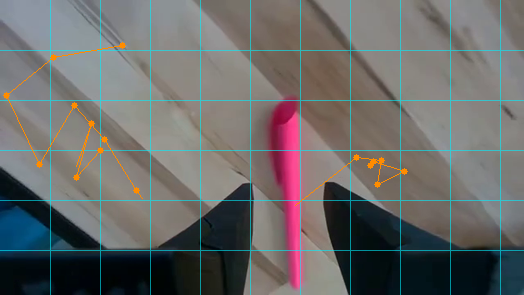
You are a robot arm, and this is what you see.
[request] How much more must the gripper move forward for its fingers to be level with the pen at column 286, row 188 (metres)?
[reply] 0.052 m.
